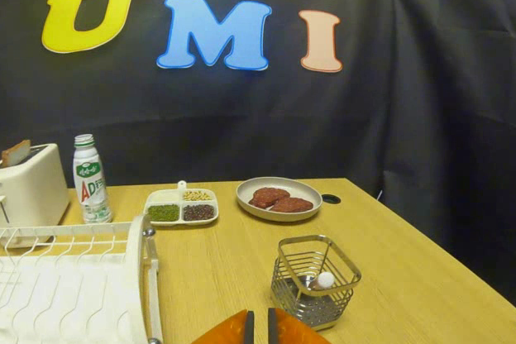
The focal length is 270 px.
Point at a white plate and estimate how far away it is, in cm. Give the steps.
Position in the image: (300, 190)
Endpoints: (237, 192), (320, 206)
Span in pixels = √((320 − 237)² + (206 − 192)²) = 84 px
True span ≈ 10.5 cm
Depth = focal length × true span ÷ span in pixels = 270 × 10.5 ÷ 84 = 33.8 cm
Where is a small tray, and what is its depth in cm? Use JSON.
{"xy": [164, 197], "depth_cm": 32.1}
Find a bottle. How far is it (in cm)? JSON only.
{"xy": [90, 184], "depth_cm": 23.1}
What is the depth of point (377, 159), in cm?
53.7
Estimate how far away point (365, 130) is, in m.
0.51
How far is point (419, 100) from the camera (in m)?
0.45
